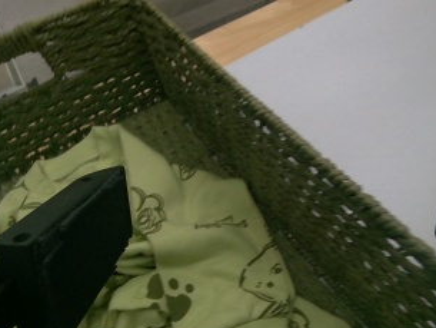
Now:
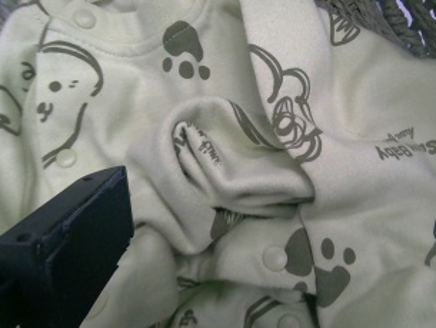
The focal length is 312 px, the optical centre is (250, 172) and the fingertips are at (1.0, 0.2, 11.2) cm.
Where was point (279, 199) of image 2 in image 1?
[141, 261]
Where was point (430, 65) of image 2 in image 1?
[228, 181]
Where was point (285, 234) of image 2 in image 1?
[147, 278]
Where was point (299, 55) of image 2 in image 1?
[156, 187]
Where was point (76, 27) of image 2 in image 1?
[43, 195]
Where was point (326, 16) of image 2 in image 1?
[177, 167]
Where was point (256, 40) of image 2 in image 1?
[133, 184]
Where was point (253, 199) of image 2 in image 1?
[127, 261]
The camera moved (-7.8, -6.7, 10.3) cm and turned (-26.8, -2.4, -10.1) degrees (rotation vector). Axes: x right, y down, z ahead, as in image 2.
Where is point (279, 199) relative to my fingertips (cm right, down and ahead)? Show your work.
Same point in image 1: (141, 261)
Lens distortion: small
Corrected for the turn = (141, 261) rotated by (26.8, 2.4, 10.1) degrees = (156, 94)
Disparity in x = 156 - 279 = -123 px
Pixels from centre = 156 - 250 = -94 px
Depth = (focal length * move right - pixels from centre * move ahead) / disparity = (312 * (-7.8) - (-94) * 10.3) / (-123) = (-2433.6 - (-968.2)) / (-123) = -1465.4 / (-123) = 11.9 cm
Right of the camera = (x - centre x) * depth / focal length = (279 - 250) * 11.9 / 312 = 1.1 cm
Down from the camera = (y - centre y) * depth / focal length = (199 - 172) * 11.9 / 312 = 1.0 cm
From the fingertips = (right, down, depth) - fingertips = (1.1, 1.0, 11.9) - (1.0, 0.2, 11.2) = (0.1, 0.8, 0.7) cm
Would closing now pinch that exact spot? maybe
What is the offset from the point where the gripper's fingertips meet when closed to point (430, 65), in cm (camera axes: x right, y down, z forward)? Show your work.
Same point in image 1: (228, 181)
Lens distortion: small
Corrected for the turn = (228, 181) rotated by (26.8, 2.4, 10.1) degrees = (252, 23)
Disparity in x = 252 - 430 = -178 px
Pixels from centre = 252 - 250 = 2 px
Depth = (focal length * move right - pixels from centre * move ahead) / disparity = (312 * (-7.8) - 2 * 10.3) / (-178) = (-2433.6 - 20.6) / (-178) = -2454.2 / (-178) = 13.8 cm
Right of the camera ~ 8.1 cm
Down from the camera ~ -4.8 cm
From the fingertips = (right, down, depth) - fingertips = (8.1, -4.8, 13.8) - (1.0, 0.2, 11.2) = (7.1, -5.0, 2.6) cm
Would closing now pinch that exact spot? no
